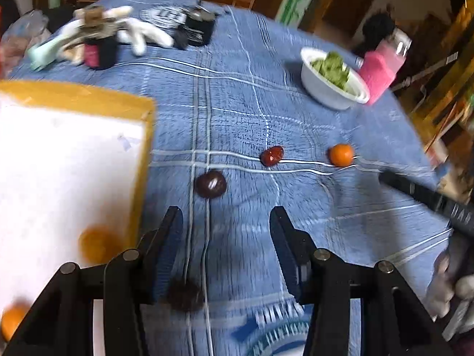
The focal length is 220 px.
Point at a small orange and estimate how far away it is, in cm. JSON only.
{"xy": [340, 153], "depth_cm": 26.3}
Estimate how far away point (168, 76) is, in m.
0.283
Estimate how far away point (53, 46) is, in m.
0.211
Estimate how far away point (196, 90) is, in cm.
28.2
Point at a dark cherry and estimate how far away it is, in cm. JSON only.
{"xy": [210, 185], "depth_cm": 19.4}
